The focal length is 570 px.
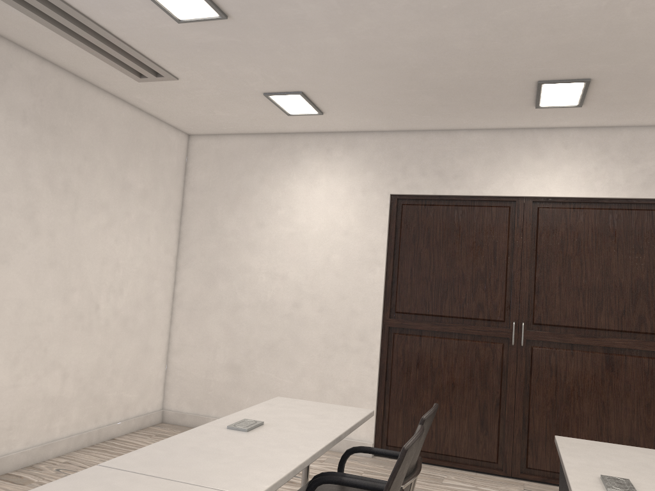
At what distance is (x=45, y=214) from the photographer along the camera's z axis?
4.16m

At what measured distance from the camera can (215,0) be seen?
3070 mm

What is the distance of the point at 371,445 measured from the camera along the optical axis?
496 cm

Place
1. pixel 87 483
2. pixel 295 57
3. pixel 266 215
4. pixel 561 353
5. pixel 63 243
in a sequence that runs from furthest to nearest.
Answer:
1. pixel 266 215
2. pixel 561 353
3. pixel 63 243
4. pixel 295 57
5. pixel 87 483

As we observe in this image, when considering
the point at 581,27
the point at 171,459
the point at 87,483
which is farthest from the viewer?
the point at 581,27

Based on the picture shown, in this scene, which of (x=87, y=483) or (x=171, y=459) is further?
(x=171, y=459)

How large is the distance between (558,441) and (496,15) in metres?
2.18

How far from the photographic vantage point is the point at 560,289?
469 centimetres

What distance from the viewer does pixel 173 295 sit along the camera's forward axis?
5.77 meters

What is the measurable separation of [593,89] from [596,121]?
0.73m

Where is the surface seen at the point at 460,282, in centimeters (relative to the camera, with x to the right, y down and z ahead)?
(116, 32, 494)

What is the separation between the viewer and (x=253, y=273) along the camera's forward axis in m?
5.51

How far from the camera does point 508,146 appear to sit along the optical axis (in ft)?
16.0

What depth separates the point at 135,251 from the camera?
517 cm

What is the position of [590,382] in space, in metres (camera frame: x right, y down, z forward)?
(2.10, 1.10, 4.55)

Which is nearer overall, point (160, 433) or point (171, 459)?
point (171, 459)

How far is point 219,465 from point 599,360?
3.64m

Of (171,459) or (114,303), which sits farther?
(114,303)

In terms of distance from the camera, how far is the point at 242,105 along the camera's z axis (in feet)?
15.8

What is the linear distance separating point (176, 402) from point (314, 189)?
2.51 metres

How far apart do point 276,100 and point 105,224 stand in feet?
5.82

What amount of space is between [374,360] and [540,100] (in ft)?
8.37

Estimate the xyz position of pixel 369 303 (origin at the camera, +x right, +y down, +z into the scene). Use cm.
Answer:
(38, 53, 512)
